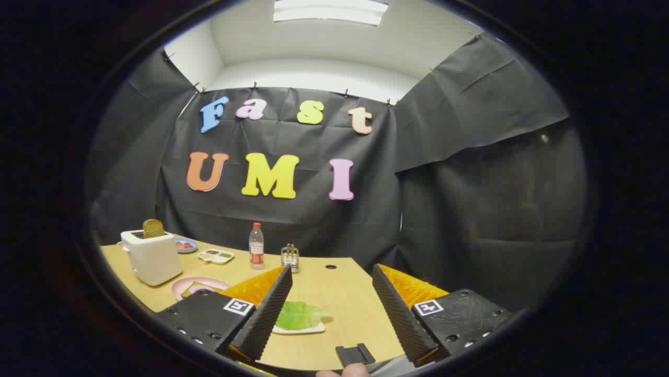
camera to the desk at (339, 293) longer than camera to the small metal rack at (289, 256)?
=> Nope
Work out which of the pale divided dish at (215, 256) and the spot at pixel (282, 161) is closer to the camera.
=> The pale divided dish at (215, 256)
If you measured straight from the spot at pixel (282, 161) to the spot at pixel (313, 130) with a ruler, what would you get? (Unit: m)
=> About 0.34m
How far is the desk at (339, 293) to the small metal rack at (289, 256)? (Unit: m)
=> About 0.27m
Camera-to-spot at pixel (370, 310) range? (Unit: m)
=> About 0.33m
